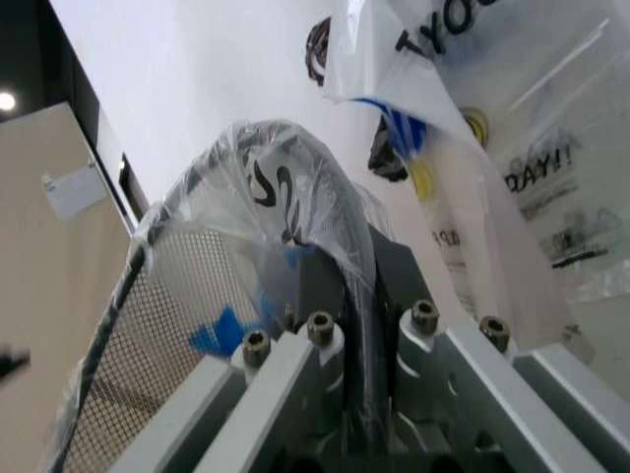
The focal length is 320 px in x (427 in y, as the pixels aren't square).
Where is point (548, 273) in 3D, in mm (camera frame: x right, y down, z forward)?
(180, 19, 242)

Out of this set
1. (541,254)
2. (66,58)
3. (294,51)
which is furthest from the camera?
(66,58)

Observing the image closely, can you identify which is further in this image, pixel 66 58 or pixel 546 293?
pixel 66 58

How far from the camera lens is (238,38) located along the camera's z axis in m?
0.510

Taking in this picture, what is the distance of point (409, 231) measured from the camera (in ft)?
1.364

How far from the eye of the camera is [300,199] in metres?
0.129

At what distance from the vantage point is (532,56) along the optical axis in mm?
286

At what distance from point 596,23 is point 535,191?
0.112 meters

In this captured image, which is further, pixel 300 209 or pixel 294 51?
pixel 294 51

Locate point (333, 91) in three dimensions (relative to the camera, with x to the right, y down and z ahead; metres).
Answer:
(0.021, -0.111, 0.320)

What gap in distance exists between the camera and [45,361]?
1.729 meters

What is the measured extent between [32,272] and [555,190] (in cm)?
236.0

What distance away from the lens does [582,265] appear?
30.9cm

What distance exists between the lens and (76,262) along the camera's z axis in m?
1.923

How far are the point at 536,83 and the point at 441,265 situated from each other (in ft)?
0.580

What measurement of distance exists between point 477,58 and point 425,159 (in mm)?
88

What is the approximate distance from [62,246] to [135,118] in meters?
1.533

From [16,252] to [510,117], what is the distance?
7.804 ft

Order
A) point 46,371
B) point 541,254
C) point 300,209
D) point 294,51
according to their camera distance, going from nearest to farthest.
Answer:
point 300,209 → point 541,254 → point 294,51 → point 46,371

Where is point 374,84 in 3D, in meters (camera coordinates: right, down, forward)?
(0.052, -0.097, 0.268)

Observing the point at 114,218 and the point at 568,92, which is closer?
the point at 568,92

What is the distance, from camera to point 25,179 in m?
1.901

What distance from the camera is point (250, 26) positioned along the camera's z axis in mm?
487
